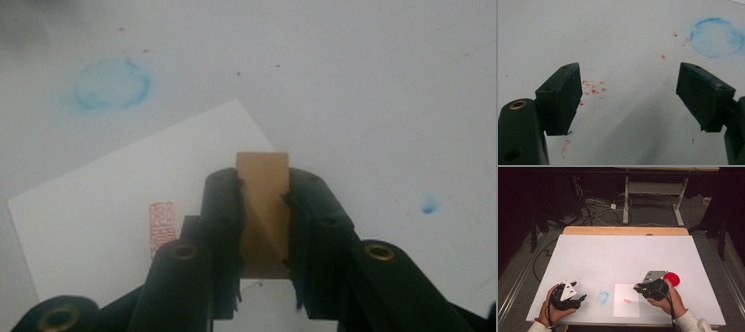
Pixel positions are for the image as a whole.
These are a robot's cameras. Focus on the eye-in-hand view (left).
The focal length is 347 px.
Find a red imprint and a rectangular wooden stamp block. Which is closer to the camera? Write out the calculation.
Red imprint: at (161, 229), depth: about 18.4 cm
Rectangular wooden stamp block: at (263, 206), depth: about 9.8 cm
Depths: 9.8 < 18.4
Closer to the camera: rectangular wooden stamp block
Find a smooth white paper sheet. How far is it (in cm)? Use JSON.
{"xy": [103, 213], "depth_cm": 18.6}
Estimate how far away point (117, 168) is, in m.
0.199
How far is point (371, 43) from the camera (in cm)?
25.4
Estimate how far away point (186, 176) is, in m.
0.198
